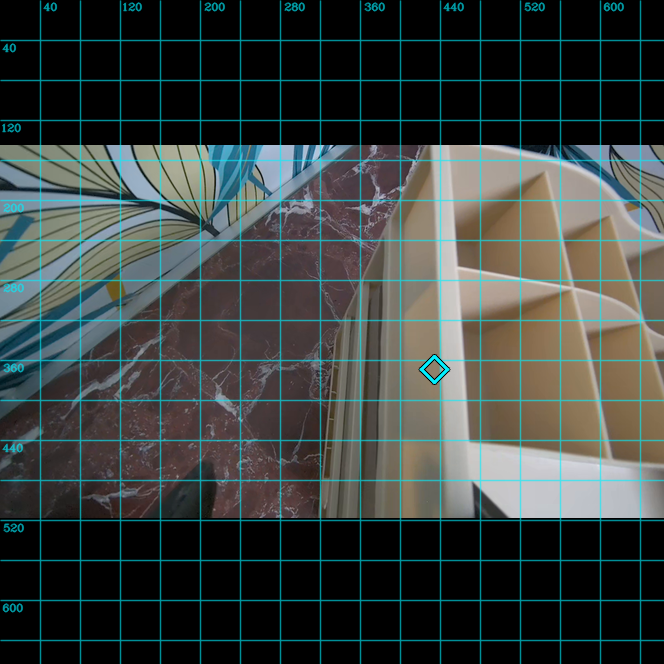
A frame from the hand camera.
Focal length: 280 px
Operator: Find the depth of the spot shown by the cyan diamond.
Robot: 8.5 cm.
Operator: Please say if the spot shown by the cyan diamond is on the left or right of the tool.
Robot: Right.
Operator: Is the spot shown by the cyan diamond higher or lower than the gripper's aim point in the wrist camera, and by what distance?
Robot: Up: 3.6 cm.
